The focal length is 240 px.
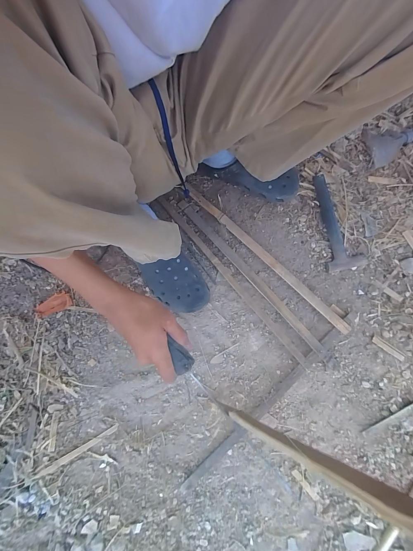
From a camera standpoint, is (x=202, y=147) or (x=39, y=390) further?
(x=39, y=390)

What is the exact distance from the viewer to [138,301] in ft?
1.16

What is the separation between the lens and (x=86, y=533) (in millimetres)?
452

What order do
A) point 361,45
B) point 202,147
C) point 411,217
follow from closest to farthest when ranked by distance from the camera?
point 361,45
point 202,147
point 411,217

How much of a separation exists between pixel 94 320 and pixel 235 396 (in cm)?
35.0

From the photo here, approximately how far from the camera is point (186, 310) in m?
0.52

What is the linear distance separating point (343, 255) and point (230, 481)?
1.741ft

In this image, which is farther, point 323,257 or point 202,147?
point 323,257

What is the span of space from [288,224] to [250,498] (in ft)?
1.92

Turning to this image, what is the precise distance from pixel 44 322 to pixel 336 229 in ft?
2.29

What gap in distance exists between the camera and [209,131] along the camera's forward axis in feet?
1.18

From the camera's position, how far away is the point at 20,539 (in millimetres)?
459

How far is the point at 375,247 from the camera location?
56.9cm

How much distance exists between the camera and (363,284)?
0.57 metres

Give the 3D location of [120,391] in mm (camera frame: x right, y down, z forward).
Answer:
(-183, 247, 514)

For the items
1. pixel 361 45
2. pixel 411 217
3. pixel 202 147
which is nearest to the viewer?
pixel 361 45

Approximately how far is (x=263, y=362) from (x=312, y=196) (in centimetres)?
41.2

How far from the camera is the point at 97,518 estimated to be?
458mm

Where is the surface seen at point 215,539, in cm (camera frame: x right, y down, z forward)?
(1.7, 50.0, 45.9)

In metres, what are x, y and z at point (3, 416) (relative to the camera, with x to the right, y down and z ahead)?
(-0.418, 0.290, 0.499)

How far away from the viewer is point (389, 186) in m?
0.60

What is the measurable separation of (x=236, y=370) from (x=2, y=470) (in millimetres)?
496

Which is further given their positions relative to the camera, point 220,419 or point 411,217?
point 411,217
